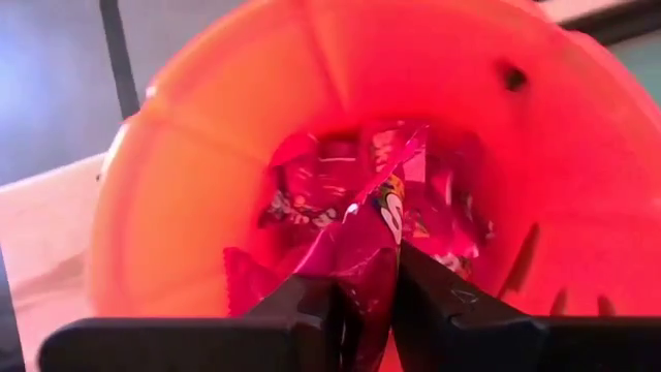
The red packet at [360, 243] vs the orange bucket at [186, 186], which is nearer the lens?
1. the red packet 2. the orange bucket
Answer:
1
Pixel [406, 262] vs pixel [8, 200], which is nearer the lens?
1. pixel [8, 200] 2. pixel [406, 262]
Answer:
2
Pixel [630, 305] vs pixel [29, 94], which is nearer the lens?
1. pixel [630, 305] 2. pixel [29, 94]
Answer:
1
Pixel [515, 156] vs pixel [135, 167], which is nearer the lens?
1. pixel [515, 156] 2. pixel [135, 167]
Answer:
2
